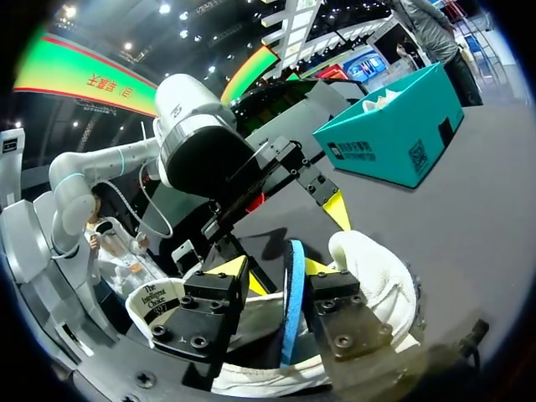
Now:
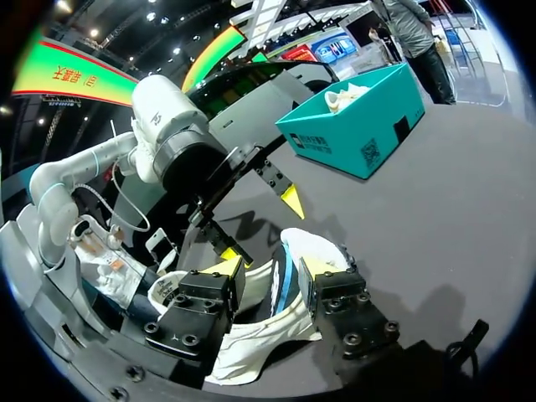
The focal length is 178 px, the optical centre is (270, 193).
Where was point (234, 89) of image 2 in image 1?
[269, 109]
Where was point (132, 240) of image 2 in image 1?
[159, 249]
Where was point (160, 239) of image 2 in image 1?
[187, 251]
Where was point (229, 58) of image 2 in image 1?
[263, 78]
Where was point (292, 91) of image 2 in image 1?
[328, 102]
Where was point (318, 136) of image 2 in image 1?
[360, 141]
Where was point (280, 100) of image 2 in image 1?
[316, 117]
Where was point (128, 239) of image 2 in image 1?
[154, 247]
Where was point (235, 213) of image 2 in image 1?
[264, 230]
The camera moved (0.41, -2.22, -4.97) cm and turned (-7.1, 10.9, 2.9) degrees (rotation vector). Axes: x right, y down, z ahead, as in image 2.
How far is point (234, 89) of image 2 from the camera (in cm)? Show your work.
Match in image 1: (269, 109)
Lens distortion: too large to triangulate
Estimated depth ≈ 231.8 cm
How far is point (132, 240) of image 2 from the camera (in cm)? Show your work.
Match in image 1: (159, 249)
Lens distortion: too large to triangulate
Estimated depth ≈ 235.5 cm
